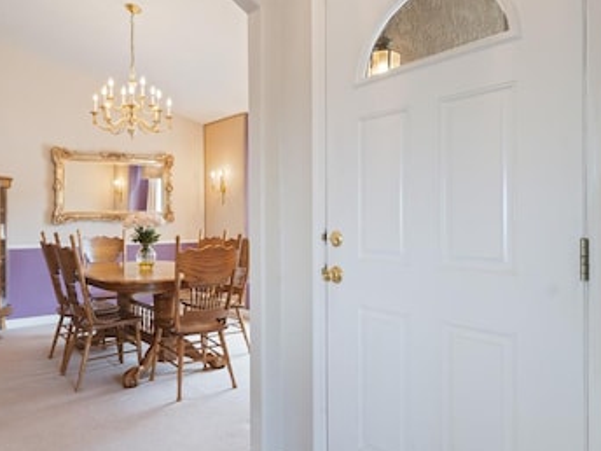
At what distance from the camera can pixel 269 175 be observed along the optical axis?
2191 millimetres

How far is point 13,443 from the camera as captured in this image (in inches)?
95.2

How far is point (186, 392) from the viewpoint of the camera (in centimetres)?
327

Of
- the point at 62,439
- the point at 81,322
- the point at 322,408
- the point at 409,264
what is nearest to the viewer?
the point at 409,264

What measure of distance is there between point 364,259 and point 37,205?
4697mm

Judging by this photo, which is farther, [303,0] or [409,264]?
[303,0]

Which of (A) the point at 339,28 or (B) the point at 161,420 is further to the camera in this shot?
(B) the point at 161,420

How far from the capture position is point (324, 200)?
1994 mm

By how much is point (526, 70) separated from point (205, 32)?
351 centimetres

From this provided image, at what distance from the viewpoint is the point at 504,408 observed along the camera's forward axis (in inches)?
56.8

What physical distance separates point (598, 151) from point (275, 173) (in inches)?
49.6

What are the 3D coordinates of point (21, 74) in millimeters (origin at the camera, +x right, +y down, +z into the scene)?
(-3070, -1659, 5185)

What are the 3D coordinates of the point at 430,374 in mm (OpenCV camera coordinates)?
(414, 484, 1631)

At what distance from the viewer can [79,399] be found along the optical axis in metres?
3.06

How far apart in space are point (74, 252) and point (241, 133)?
3.25 meters

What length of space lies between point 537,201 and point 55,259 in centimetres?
337

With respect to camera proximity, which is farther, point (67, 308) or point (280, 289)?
point (67, 308)

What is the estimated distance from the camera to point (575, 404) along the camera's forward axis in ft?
4.24

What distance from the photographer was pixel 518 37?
1.39 m

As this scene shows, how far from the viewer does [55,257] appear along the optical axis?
359 cm

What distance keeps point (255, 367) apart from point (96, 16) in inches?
143

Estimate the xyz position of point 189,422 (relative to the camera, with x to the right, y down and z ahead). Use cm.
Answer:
(-64, 113, 277)

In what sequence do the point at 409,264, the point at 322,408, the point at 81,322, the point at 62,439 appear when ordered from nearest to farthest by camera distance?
the point at 409,264
the point at 322,408
the point at 62,439
the point at 81,322
